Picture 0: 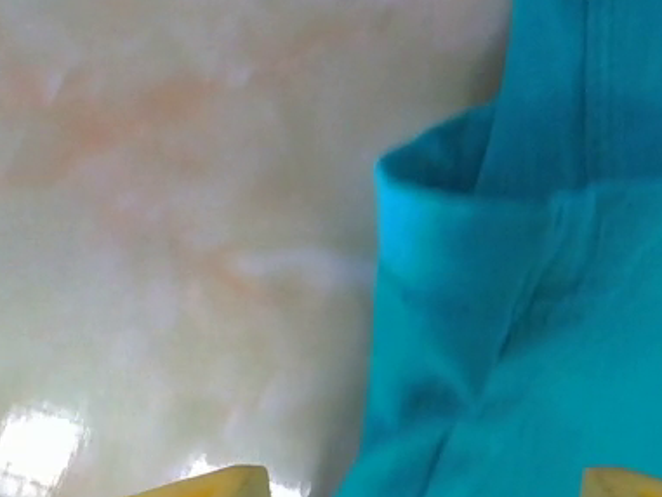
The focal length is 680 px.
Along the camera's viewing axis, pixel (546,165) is 129 millimetres out.
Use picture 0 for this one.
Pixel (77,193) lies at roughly 129 millimetres from the camera.
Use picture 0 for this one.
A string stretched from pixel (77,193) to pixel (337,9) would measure 58 millimetres.
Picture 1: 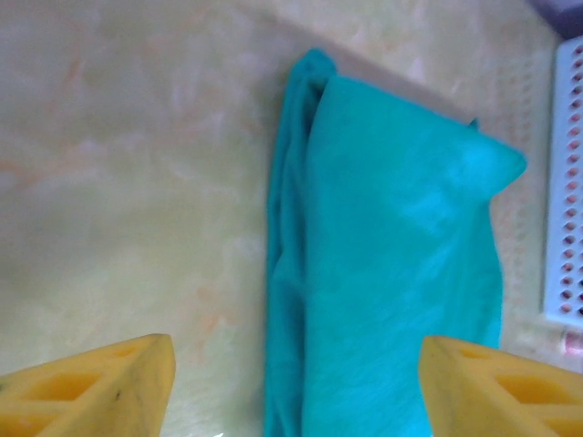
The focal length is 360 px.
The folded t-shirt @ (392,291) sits 161 millimetres from the camera.
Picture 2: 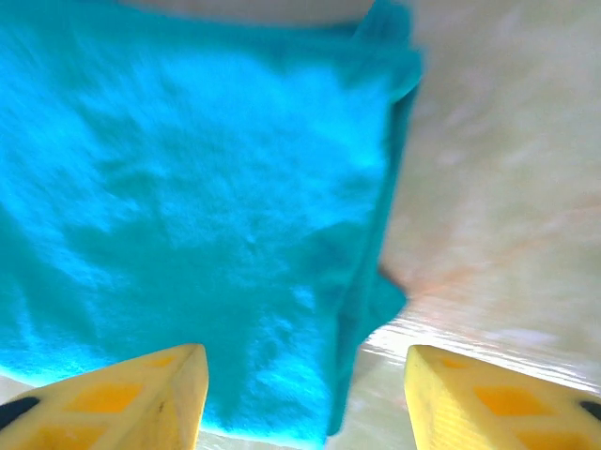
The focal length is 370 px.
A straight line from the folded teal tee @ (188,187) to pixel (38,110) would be 65 millimetres long.
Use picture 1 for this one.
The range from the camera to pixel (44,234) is 107 millimetres.
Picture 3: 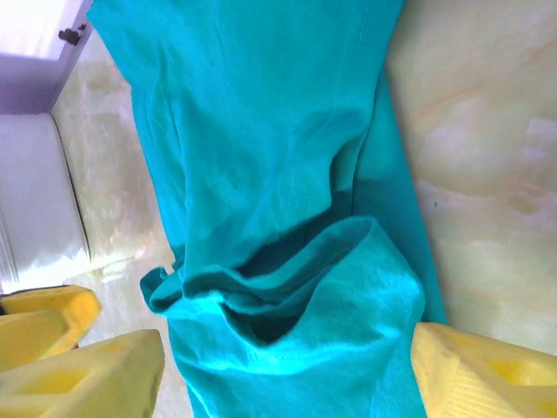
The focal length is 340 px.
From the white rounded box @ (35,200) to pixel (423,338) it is 467 millimetres.
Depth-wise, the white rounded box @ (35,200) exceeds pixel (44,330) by 230 millimetres.
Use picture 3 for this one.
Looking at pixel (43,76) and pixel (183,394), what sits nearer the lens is pixel (183,394).
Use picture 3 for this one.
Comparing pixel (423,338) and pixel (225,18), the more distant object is pixel (225,18).
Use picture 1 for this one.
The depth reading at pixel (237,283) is 151 millimetres.
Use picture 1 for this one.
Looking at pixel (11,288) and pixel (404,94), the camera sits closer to pixel (11,288).
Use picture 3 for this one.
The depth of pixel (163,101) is 206 millimetres.
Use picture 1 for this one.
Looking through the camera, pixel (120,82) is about 120 millimetres away.
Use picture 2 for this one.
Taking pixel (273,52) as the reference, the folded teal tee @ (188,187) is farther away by 32 millimetres.
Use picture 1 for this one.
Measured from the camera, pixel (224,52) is 144 millimetres away.
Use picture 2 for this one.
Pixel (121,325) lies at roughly 164 millimetres from the camera.
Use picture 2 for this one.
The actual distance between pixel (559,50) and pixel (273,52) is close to 106 millimetres.
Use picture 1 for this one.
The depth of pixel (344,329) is 143 millimetres.
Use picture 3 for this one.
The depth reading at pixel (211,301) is 175 millimetres.
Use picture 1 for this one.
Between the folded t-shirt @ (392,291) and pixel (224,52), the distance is 124 millimetres.
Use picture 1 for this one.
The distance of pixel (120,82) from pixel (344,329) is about 122 millimetres.
